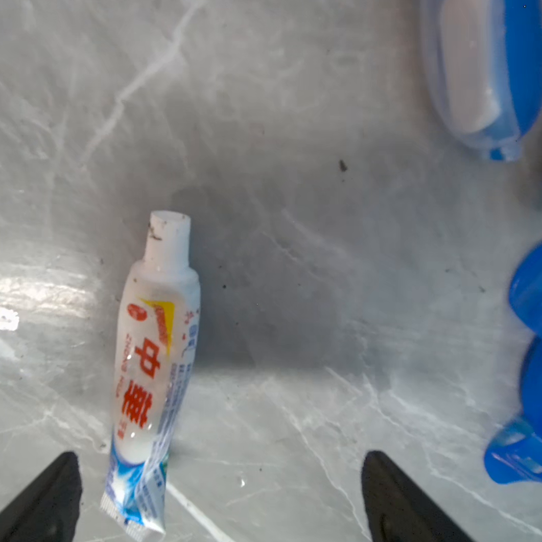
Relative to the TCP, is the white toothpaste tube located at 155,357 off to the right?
no
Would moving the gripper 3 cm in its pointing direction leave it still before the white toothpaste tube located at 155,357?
no
